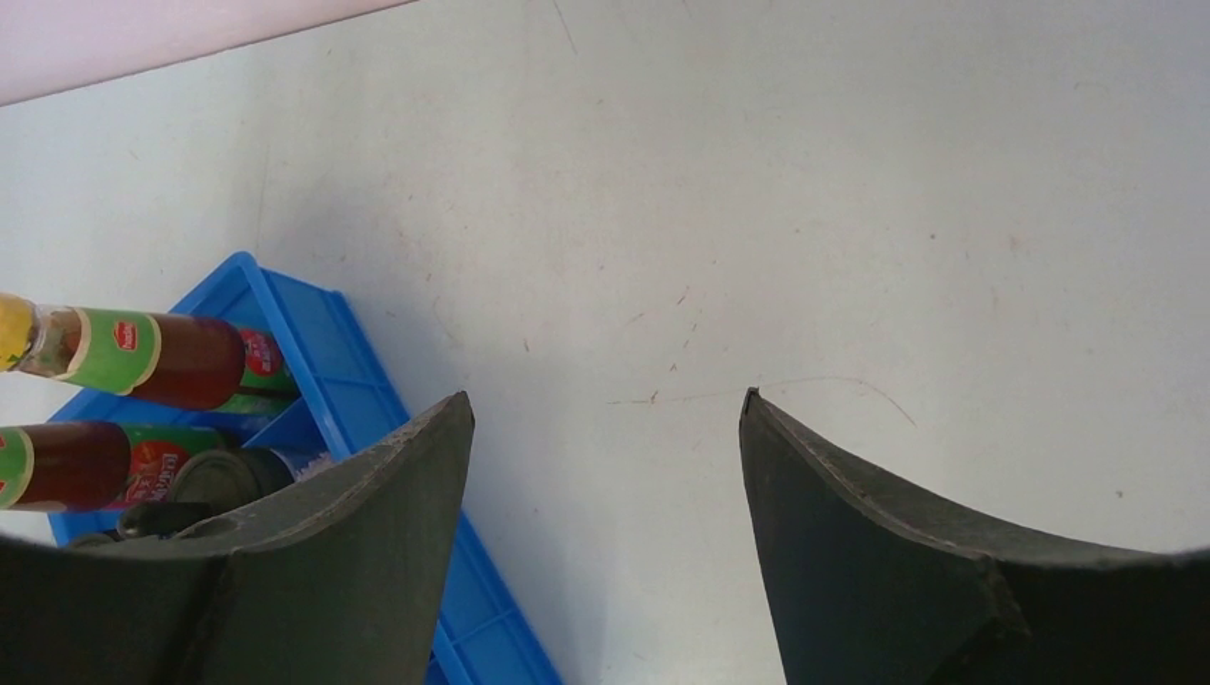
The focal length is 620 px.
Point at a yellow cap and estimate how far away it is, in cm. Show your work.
Position in the image: (14, 307)
Endpoints: (17, 297), (17, 363)
Size in the image = 363 - 297 = 66 px
Actual size: about 2.7 cm
Distance from the camera = focal length * actual size / size in the image = 620 * 2.7 / 66 = 25.4 cm
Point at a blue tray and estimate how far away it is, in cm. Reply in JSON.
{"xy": [346, 413], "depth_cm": 34.1}
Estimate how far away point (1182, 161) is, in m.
0.30
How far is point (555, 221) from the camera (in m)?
0.40
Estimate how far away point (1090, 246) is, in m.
0.31
